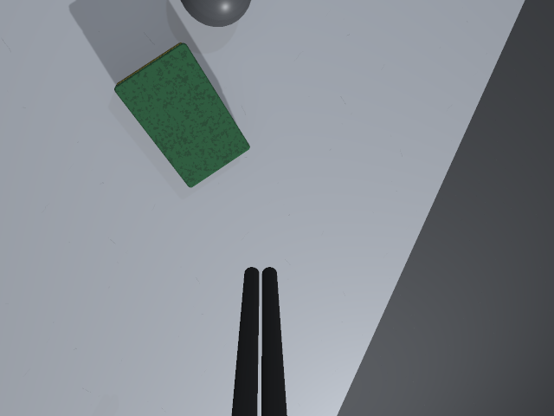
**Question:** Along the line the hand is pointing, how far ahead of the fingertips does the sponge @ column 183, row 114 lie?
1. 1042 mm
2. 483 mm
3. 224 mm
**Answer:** 3. 224 mm

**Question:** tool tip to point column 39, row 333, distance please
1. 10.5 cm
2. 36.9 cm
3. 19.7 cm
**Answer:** 2. 36.9 cm

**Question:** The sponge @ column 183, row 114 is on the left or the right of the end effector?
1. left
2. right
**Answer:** 1. left

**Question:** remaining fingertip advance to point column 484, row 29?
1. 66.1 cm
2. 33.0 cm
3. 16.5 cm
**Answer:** 2. 33.0 cm

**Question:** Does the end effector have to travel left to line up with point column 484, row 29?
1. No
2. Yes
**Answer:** 1. No

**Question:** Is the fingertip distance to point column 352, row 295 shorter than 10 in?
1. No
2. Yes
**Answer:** 1. No

